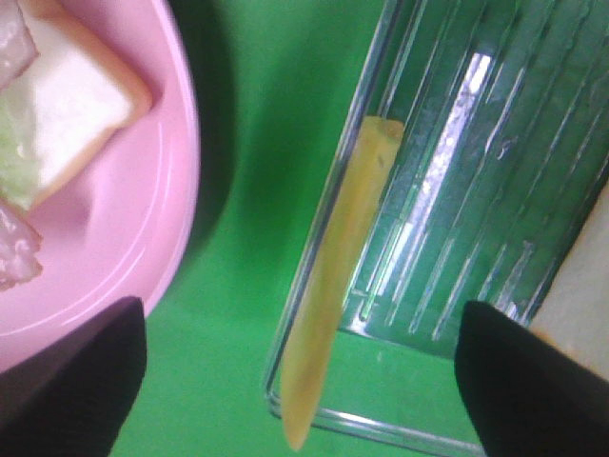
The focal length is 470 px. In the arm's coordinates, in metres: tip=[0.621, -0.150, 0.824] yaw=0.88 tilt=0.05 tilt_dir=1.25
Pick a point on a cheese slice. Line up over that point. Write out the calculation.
Cheese slice: at (334, 287)
Where the gripper would land: (305, 335)
Error right in the image ≈ 0.006 m
Error up in the image ≈ 0.016 m
Image right, in the arm's axes = (cos(yaw), sin(yaw)) = (cos(0.88), sin(0.88)) = (0.637, 0.771)
Image up, in the arm's axes = (-sin(yaw), cos(yaw)) = (-0.771, 0.637)
Move = error right * image right + error up * image up = 0.006 * (0.637, 0.771) + 0.016 * (-0.771, 0.637) = (-0.009, 0.015) m
New position = tip + move = (0.621, -0.150) + (-0.009, 0.015) = (0.612, -0.135) m
Length of the move = sqrt((-0.009)^2 + 0.015^2) = 0.017 m
Lined up already (within 0.02 m)? 0.017 < 0.02, so yes
